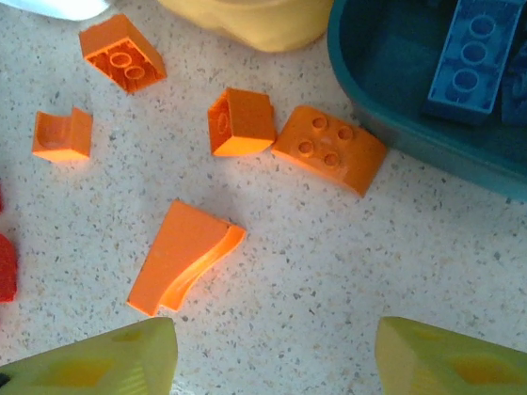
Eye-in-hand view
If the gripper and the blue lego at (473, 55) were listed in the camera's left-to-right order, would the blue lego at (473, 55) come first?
no
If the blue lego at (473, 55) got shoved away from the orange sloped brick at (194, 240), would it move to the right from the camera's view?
yes
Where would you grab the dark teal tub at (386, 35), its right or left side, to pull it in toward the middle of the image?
left
